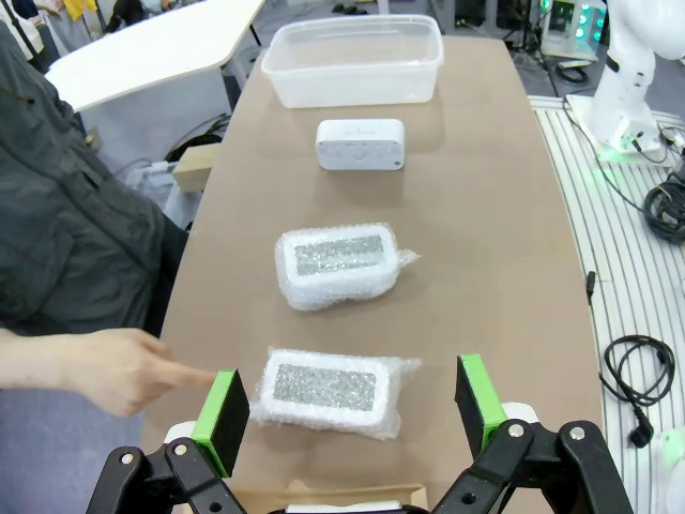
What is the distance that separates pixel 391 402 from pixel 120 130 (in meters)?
2.798

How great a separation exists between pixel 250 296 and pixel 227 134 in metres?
0.363

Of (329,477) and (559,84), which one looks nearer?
(329,477)

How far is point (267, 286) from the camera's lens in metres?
0.534

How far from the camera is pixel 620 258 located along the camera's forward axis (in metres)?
0.619

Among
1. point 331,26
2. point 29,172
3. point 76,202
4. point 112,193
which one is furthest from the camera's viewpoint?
point 331,26

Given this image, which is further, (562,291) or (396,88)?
(396,88)

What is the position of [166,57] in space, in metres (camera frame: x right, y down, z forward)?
(-0.538, -0.619, 0.968)

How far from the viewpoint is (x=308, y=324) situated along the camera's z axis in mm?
499

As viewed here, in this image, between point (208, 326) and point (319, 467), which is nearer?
point (319, 467)

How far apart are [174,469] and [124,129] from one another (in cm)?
290.5

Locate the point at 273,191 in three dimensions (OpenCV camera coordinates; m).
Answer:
(-0.117, -0.118, 0.619)

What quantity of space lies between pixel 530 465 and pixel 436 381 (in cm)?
37.0

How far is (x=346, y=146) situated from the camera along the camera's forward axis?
0.569 m

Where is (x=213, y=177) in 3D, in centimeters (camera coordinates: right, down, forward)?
(-23.6, -15.4, 65.8)

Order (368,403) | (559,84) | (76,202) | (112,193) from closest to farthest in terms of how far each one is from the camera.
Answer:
(368,403) → (76,202) → (112,193) → (559,84)

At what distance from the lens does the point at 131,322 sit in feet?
2.096

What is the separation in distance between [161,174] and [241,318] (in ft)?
5.453

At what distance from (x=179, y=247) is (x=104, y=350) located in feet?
1.594

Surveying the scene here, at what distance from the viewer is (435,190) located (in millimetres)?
580

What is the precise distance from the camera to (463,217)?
1.799 feet

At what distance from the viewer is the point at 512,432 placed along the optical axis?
93mm

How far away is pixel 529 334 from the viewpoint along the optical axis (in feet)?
1.482
